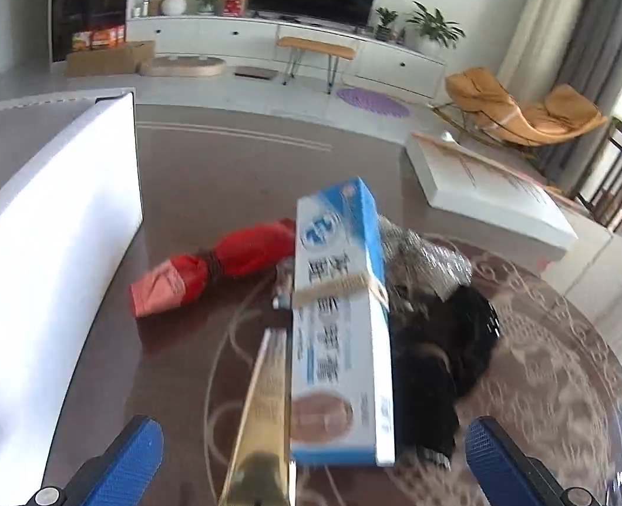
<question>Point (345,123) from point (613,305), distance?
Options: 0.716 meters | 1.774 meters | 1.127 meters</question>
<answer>1.774 meters</answer>
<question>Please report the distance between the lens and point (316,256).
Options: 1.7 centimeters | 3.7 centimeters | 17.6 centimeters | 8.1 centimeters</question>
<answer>17.6 centimeters</answer>
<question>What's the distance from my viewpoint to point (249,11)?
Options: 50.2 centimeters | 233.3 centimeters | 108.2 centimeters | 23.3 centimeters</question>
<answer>233.3 centimeters</answer>
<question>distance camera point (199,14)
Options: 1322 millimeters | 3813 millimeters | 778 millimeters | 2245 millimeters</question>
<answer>2245 millimeters</answer>
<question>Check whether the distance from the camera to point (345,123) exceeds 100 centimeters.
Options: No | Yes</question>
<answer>Yes</answer>
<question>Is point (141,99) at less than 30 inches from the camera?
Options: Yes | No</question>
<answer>No</answer>
